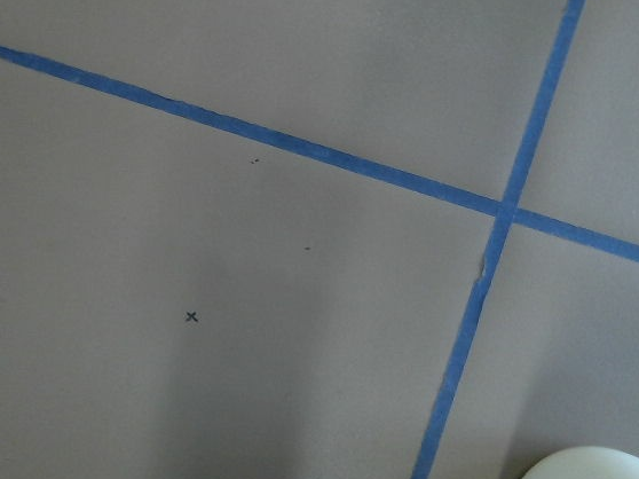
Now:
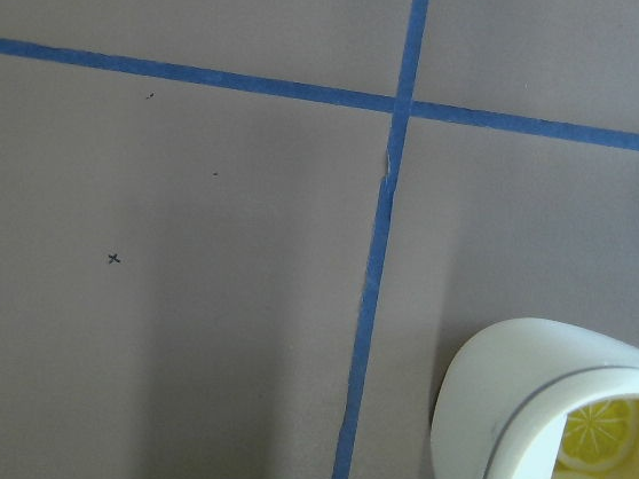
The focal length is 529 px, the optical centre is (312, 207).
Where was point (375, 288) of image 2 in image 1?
[451, 390]
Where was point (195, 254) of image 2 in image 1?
[274, 326]
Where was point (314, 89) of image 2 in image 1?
[420, 181]
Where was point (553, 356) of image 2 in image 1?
out of view
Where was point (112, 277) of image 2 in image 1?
[188, 335]
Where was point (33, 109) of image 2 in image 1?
[137, 155]
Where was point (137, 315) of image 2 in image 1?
[207, 378]
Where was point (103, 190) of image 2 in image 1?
[193, 247]
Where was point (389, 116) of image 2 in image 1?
[492, 219]
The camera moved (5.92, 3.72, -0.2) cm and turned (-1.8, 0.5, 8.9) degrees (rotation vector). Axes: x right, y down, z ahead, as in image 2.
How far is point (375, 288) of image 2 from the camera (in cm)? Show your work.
In image 1: (451, 390)
Lens distortion: small
With the camera's turn undone = (451, 390) rotated by (1.8, -0.5, -8.9) degrees = (470, 348)
Shift in x = 470 - 375 = 95 px
Pixels from centre = 470 - 312 = 158 px
Depth = (focal length * move right - pixels from centre * move ahead) / shift = (529 * 5.92 - 158 * (-0.2)) / 95 = (3131.68 - (-31.6)) / 95 = 3163.28 / 95 = 33.3 cm
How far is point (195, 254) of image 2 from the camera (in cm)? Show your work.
In image 1: (274, 326)
Lens distortion: small
With the camera's turn undone = (274, 326) rotated by (1.8, -0.5, -8.9) degrees = (287, 314)
Shift in x = 287 - 195 = 92 px
Pixels from centre = 287 - 312 = -25 px
Depth = (focal length * move right - pixels from centre * move ahead) / shift = (529 * 5.92 - (-25) * (-0.2)) / 92 = (3131.68 - 5) / 92 = 3126.68 / 92 = 34.0 cm
